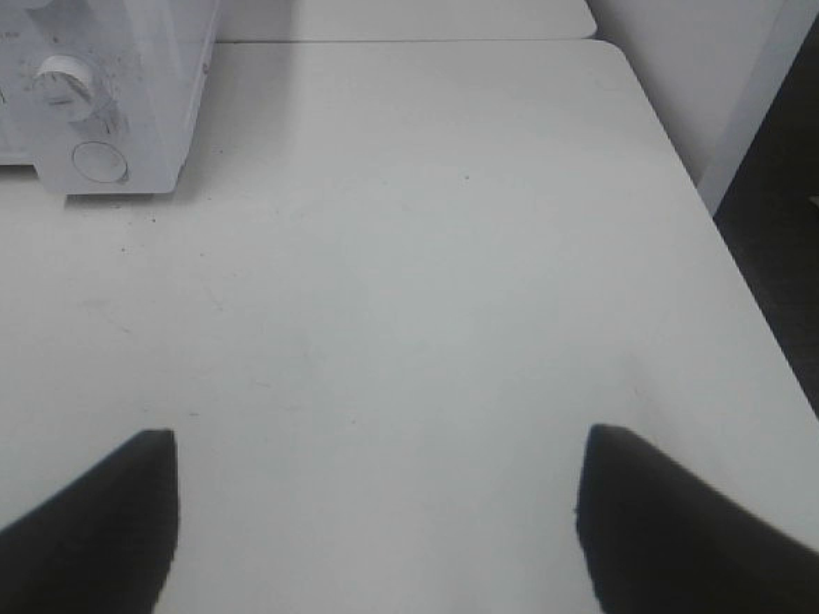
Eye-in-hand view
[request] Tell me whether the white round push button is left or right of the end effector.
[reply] left
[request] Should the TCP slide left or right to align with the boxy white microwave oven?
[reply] left
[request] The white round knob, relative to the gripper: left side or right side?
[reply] left
